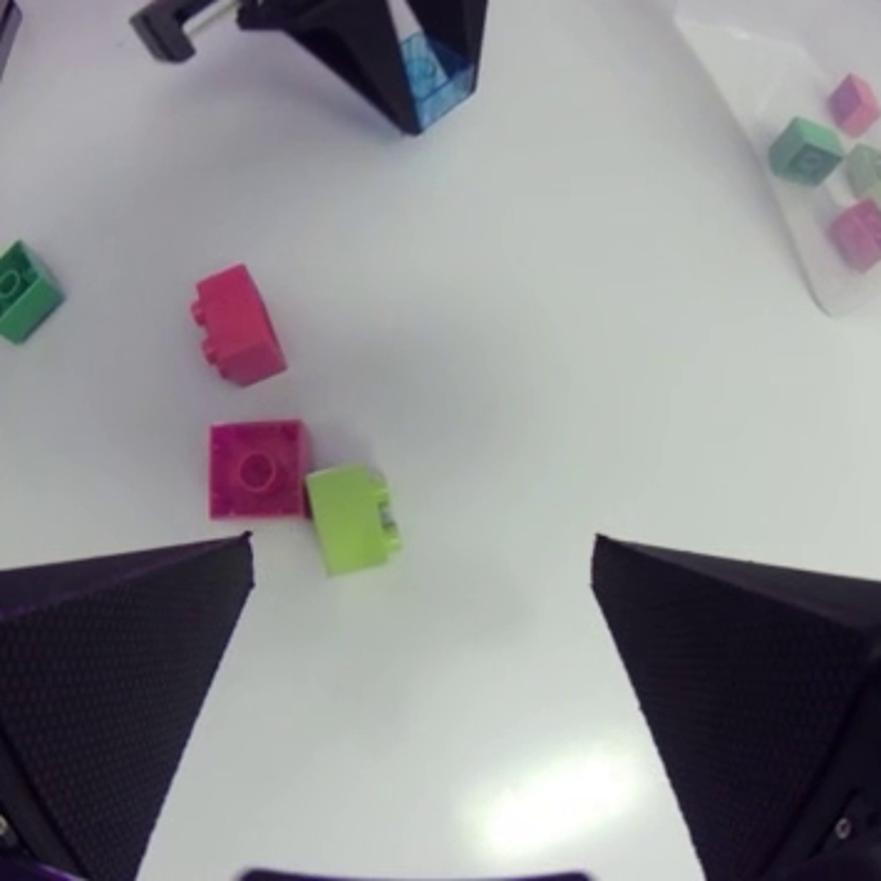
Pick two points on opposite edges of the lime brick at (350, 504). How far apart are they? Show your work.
Actual size ≈ 3.1 cm
Edge pixels: (342, 467), (364, 569)
Apparent size = √((364 - 342)² + (569 - 467)²) = 104 px
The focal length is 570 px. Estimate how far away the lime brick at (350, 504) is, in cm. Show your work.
Depth = focal length × actual size / apparent size = 570 × 3.1 / 104 = 17.0 cm
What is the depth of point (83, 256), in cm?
21.8
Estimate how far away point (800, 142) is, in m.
0.211
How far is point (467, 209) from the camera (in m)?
0.231
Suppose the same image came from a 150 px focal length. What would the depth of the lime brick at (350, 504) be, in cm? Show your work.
Depth = focal length × actual size / apparent size = 150 × 3.1 / 104 = 4.5 cm
